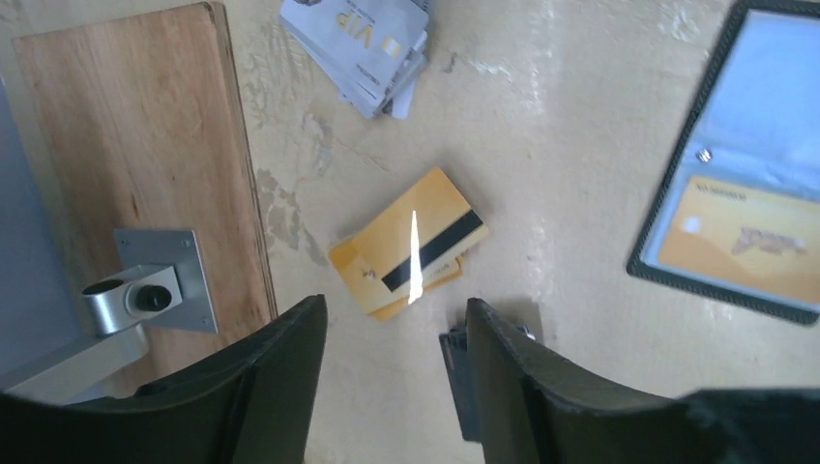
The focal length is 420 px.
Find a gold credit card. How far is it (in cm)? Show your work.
Location: (742, 239)
Edge pixels: (738, 283), (761, 191)
Apparent size = √((761 - 738)² + (283 - 191)²) = 95 px
Actual size ≈ 5.4 cm
Depth = focal length · actual size / apparent size = 420 · 5.4 / 95 = 23.9 cm
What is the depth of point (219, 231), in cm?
34.8
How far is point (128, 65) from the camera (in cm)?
32.8
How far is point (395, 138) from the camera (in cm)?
28.9
